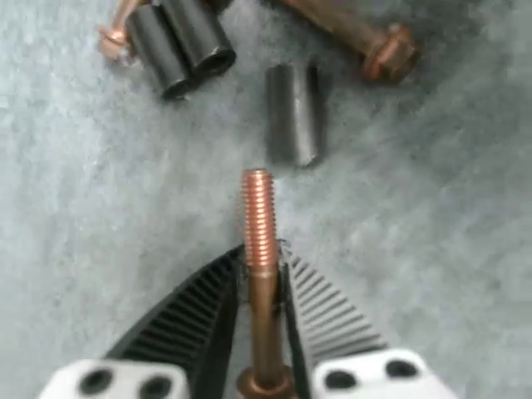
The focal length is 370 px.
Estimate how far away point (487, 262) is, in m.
0.115
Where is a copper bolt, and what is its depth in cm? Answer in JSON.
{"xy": [258, 208], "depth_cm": 11.3}
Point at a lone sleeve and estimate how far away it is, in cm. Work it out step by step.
Position in the image: (293, 115)
Opposite edges: (294, 63), (296, 166)
Span in the image = √((296 − 294)² + (166 − 63)²) = 103 px
Actual span ≈ 3.3 cm
Distance from the camera = focal length × actual span / span in the image = 370 × 3.3 / 103 = 11.9 cm
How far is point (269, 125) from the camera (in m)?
0.141
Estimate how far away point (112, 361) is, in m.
0.077
